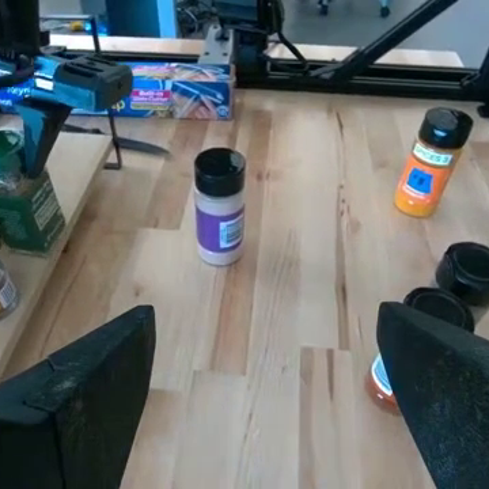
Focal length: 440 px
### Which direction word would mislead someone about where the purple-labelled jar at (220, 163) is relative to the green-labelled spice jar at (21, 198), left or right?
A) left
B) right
A

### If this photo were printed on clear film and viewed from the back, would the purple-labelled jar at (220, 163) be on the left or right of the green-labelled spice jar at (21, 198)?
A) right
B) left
B

